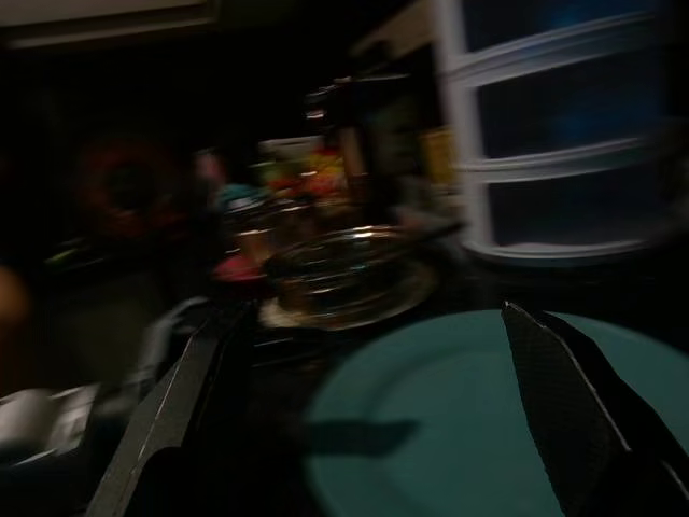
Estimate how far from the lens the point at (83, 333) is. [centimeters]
85.0 cm
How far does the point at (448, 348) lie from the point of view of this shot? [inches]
12.5 in
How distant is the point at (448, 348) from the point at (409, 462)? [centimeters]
11.2 cm
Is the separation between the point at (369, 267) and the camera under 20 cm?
no
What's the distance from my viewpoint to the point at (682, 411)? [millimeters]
205 mm
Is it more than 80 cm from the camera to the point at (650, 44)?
no
